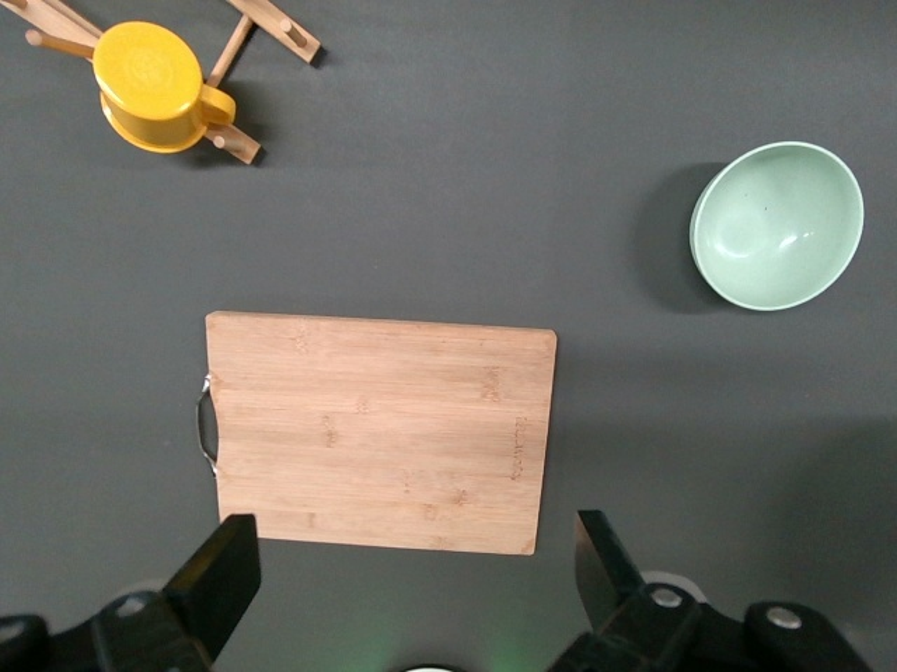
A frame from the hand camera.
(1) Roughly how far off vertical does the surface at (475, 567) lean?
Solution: About 90 degrees
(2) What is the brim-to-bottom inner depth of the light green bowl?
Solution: About 50 millimeters
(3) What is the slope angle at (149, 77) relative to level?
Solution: About 27 degrees
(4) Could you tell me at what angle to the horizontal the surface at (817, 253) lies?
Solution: About 58 degrees
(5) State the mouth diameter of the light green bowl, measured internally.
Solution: About 124 millimeters
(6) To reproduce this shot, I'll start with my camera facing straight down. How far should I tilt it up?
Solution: About 14 degrees
